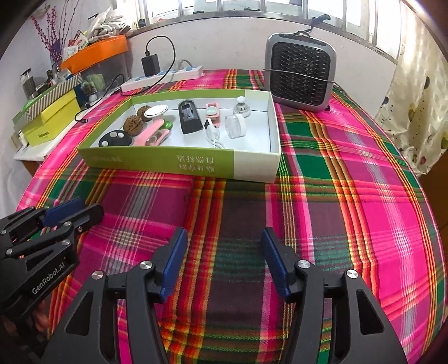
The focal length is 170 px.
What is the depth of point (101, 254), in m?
0.115
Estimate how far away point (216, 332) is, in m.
0.082
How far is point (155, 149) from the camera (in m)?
0.142
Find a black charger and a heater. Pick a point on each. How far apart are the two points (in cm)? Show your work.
Black charger: pixel (189, 116), depth ≈ 20.2 cm
Heater: pixel (301, 78), depth ≈ 20.8 cm
Difference across the image ≈ 18.1 cm
Depth difference = 20.8 - 20.2 = 0.6 cm
Straight-line distance = sqrt(difference across the image^2 + depth difference^2) = sqrt(18.1^2 + 0.6^2) = 18.1 cm
